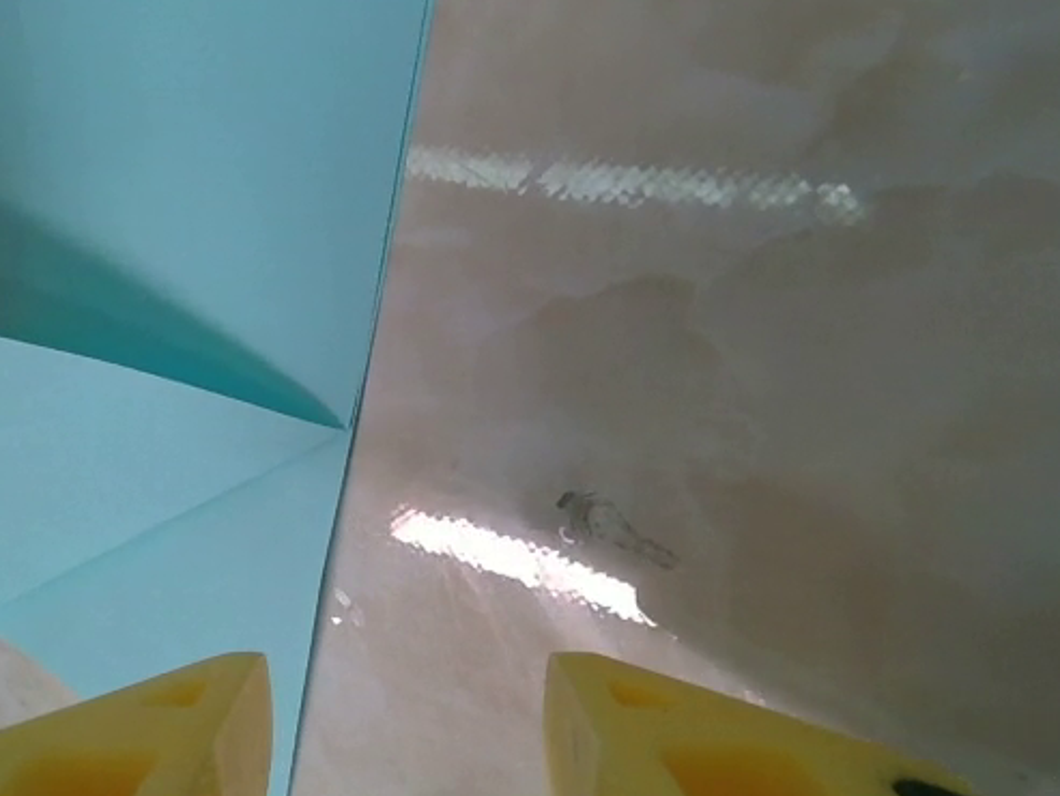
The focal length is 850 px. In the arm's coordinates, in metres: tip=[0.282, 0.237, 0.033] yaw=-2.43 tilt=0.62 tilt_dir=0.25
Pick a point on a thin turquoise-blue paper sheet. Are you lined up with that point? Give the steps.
Thin turquoise-blue paper sheet: at (192, 24)
Spot straight below the gripper: (506, 607)
Gap right in the image ≈ -0.050 m
Gap up in the image ≈ 0.079 m
Image right, in the arm's axes = (cos(yaw), sin(yaw)) = (cos(-2.43), sin(-2.43)) = (-0.757, -0.653)
Image up, in the arm's axes = (-sin(yaw), cos(yaw)) = (0.653, -0.757)
Move = gap right × image right + gap up × image up = -0.050 × (-0.757, -0.653) + 0.079 × (0.653, -0.757) = (0.089, -0.027) m
Goal = tip + move = (0.282, 0.237) + (0.089, -0.027) = (0.371, 0.210) m
Distance to move = √(0.089² + (-0.027)²) = 0.093 m
Lined up (within 0.02 m)? 0.093 ≥ 0.02, so no
